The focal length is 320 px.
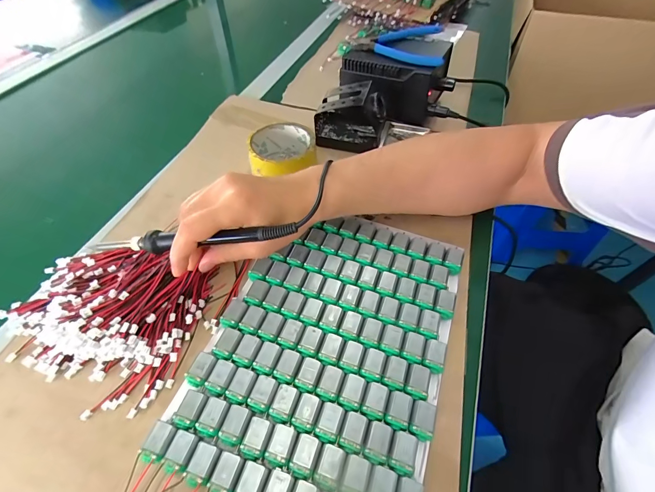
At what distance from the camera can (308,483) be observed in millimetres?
229

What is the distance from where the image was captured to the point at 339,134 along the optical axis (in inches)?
19.58

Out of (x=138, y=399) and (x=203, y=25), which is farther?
(x=203, y=25)

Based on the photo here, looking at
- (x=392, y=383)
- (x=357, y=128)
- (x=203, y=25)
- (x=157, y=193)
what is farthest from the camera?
(x=203, y=25)

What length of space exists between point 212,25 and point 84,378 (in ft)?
3.929

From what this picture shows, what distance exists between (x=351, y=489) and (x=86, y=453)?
0.205m

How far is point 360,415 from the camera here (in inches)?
10.03

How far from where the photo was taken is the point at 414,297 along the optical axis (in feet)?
1.038

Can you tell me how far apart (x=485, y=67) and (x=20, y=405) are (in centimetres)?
126.5

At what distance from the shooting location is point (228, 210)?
0.882ft

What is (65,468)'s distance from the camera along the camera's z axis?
247mm

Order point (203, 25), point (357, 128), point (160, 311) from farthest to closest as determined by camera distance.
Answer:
1. point (203, 25)
2. point (357, 128)
3. point (160, 311)

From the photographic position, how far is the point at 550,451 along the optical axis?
36.1 centimetres

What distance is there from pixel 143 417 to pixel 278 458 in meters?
0.119

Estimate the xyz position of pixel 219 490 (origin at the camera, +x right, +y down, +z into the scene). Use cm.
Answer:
(-7.5, 16.9, 22.5)

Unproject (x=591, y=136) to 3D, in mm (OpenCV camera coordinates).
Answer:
(225, -93, 277)

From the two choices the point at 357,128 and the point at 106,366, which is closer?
the point at 106,366

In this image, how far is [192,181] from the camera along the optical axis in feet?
1.399

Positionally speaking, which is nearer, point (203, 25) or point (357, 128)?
point (357, 128)

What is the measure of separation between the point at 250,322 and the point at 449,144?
265 mm

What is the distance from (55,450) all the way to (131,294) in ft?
0.421

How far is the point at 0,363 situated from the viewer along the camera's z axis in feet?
0.940

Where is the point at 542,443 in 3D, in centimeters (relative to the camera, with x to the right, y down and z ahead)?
(24.4, 22.3, 36.8)
